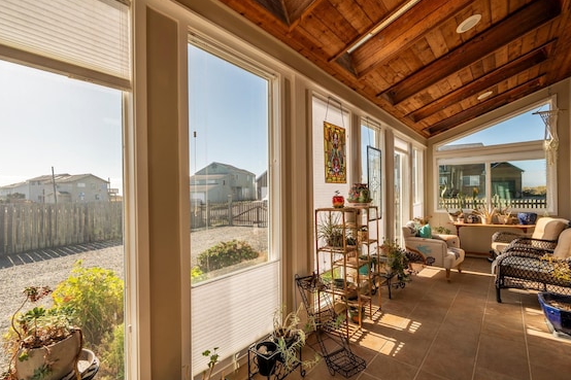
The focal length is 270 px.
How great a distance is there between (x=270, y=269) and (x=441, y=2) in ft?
8.67

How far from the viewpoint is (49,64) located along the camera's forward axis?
117 centimetres

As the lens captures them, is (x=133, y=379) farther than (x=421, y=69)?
No

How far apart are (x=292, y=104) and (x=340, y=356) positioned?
227 cm

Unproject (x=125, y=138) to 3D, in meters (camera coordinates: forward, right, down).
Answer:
(1.40, -0.87, -0.28)

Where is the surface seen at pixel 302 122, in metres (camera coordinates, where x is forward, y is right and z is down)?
(2.61, 0.16, -0.66)

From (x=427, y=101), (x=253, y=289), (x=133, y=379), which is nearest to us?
(x=133, y=379)

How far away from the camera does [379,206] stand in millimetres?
4163

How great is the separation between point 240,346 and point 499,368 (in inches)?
80.1

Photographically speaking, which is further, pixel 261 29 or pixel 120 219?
pixel 261 29

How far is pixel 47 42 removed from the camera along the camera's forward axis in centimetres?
117

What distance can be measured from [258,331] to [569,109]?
21.4ft

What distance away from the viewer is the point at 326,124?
3055 millimetres

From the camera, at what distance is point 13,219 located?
111cm

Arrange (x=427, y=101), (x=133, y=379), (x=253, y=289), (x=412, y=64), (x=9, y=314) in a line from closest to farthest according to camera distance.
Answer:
(x=9, y=314) < (x=133, y=379) < (x=253, y=289) < (x=412, y=64) < (x=427, y=101)

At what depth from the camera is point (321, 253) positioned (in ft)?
9.60

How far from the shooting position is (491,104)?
5603 millimetres

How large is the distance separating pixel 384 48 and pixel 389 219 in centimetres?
251

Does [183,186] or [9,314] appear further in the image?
[183,186]

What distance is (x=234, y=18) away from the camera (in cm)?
195

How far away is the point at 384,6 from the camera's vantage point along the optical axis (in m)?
2.21

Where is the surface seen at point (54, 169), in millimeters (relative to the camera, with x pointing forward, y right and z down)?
(1217, -1105, -97)

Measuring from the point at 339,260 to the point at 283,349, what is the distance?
1267 mm
